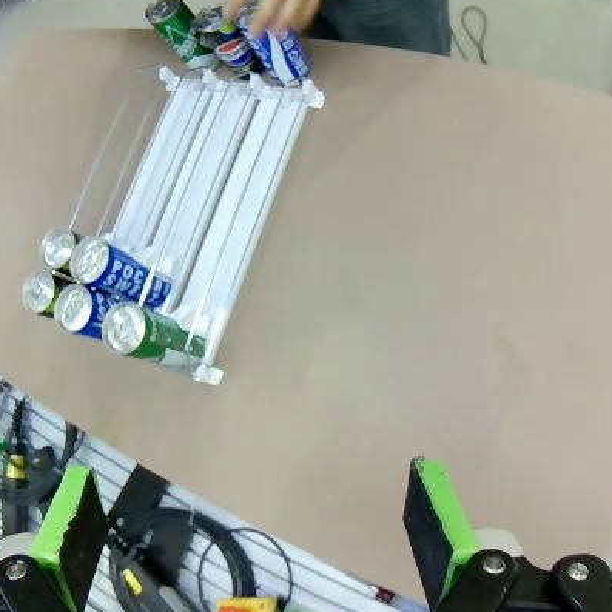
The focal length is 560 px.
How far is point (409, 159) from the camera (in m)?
0.61
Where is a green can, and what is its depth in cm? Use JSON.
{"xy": [167, 14], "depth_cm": 64.0}
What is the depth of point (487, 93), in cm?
59.3
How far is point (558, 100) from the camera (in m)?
0.56
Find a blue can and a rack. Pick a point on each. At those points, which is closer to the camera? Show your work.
Blue can: at (82, 309), depth: about 56.1 cm
Rack: at (191, 215), depth: about 70.0 cm
Comparison: 56.1 < 70.0
Answer: blue can
